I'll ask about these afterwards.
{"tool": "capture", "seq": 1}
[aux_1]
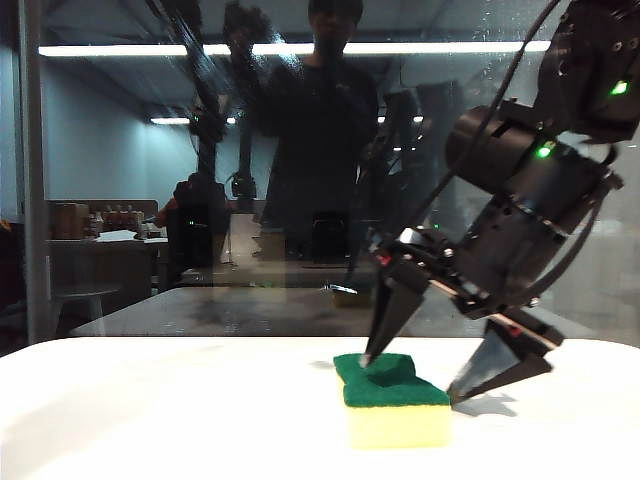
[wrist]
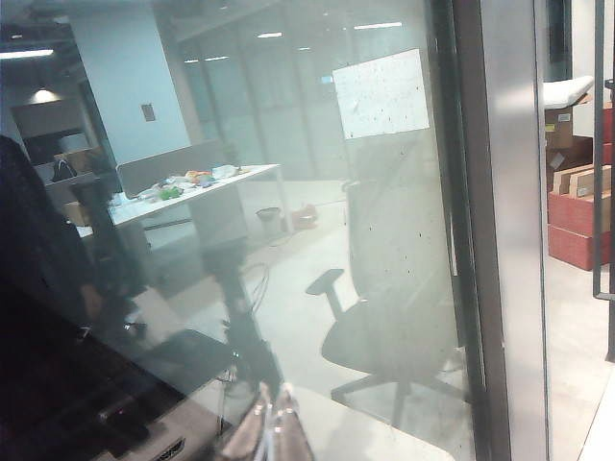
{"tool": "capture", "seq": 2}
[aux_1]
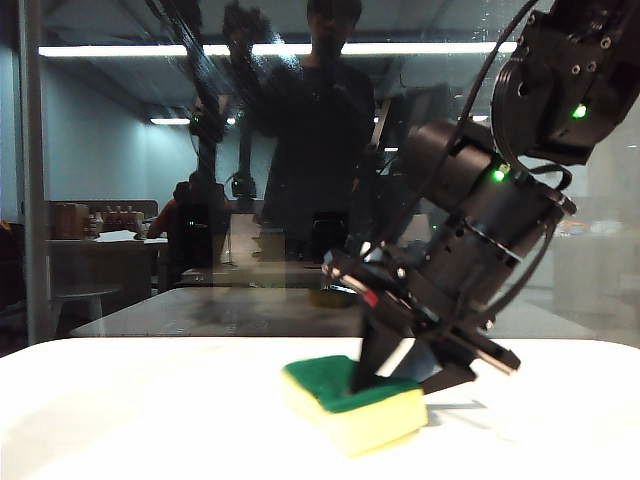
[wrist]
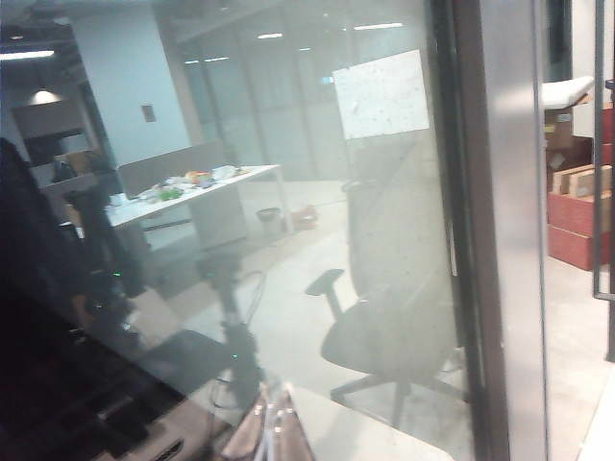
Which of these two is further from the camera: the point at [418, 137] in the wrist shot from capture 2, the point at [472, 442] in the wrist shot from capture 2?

the point at [472, 442] in the wrist shot from capture 2

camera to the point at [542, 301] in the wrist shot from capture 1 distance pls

947mm

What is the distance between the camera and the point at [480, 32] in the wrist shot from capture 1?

640mm

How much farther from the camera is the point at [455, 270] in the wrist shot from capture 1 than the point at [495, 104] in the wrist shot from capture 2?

125mm

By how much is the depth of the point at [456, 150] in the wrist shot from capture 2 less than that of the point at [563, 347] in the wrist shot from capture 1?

1434mm

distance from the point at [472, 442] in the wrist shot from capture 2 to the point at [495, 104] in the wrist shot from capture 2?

707mm

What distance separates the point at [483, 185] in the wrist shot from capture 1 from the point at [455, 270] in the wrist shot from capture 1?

178mm

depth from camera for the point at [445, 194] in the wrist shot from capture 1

773mm

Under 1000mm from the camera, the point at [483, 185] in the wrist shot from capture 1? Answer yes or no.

yes

